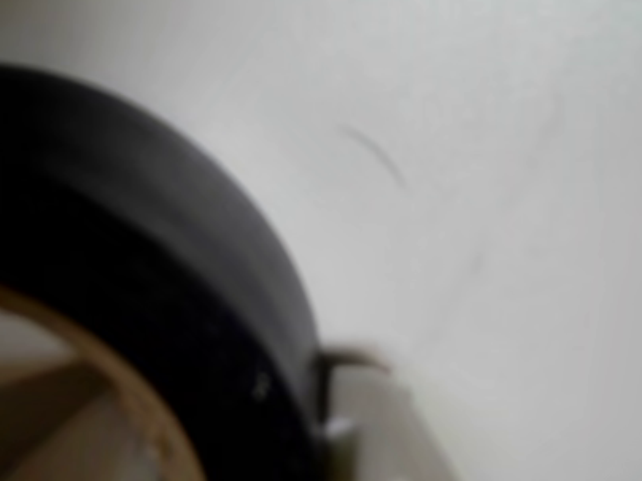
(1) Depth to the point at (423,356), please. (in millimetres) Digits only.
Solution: 120
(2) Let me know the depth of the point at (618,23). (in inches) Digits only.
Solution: 4
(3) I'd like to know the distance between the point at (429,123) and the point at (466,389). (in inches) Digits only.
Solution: 3
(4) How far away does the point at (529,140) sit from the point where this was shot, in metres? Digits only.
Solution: 0.11
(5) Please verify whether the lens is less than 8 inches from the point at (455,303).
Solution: yes
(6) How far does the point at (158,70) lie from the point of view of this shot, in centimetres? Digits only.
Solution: 10
